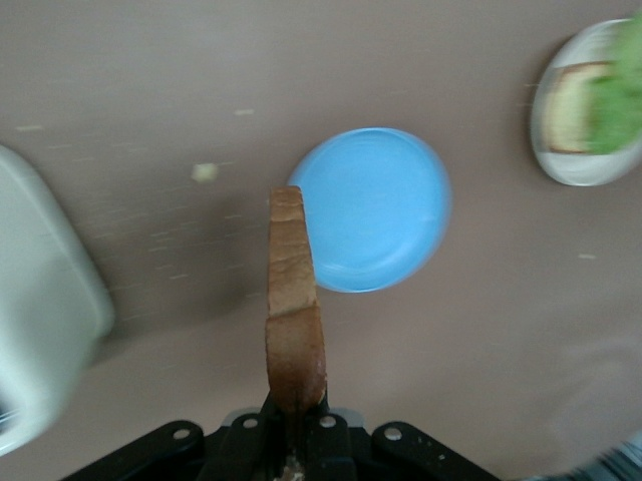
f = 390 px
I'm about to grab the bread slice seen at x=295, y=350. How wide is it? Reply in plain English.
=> The true width of the bread slice seen at x=295, y=350 is 1.6 cm.
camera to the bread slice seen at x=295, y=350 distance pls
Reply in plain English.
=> Along the camera's viewing axis, the bread slice seen at x=295, y=350 is 12.1 cm out.
